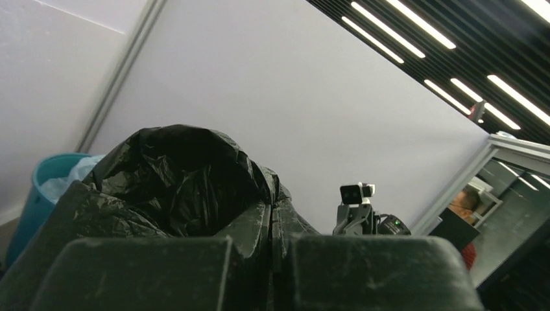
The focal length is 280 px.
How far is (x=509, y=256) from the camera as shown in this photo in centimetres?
398.6

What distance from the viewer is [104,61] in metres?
0.743

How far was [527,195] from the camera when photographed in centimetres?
416.0

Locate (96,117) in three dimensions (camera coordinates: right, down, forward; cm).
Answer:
(-54.3, -12.1, 84.5)

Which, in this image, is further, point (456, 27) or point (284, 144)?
point (456, 27)

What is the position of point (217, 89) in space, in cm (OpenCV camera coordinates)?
(-17.0, -20.3, 83.1)

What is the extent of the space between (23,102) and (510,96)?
12.977 ft

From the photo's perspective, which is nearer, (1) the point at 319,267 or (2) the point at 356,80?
(1) the point at 319,267

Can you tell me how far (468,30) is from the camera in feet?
8.065

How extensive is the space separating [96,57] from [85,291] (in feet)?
2.790

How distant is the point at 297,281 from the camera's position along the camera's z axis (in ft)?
0.103

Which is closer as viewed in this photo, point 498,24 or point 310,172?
point 310,172

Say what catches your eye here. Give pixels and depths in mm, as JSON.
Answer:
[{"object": "bag", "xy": [175, 175], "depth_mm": 144}]

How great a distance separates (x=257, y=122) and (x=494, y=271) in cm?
491.4

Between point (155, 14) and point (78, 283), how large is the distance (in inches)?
35.66

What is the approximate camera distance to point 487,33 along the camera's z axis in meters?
2.331

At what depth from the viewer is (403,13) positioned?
288.3 cm

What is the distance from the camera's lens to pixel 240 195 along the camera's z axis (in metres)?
0.142
